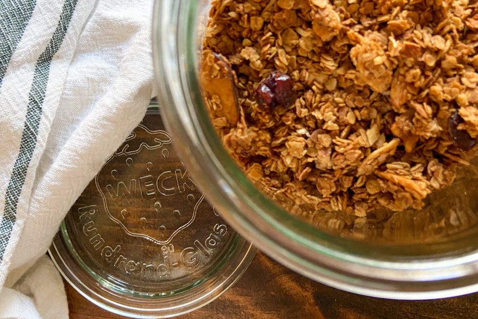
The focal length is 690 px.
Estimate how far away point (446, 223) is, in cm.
28.7
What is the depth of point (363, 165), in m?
0.260
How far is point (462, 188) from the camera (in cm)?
28.1
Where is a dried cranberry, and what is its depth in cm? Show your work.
Position in the image: (276, 90)
Edge pixels: (256, 93), (293, 87)
Apparent size = √((293 − 256)² + (93 − 87)²) = 37 px
True size ≈ 1.4 cm
Distance from the camera = focal length × true size ÷ apparent size = 690 × 1.4 ÷ 37 = 26.1 cm
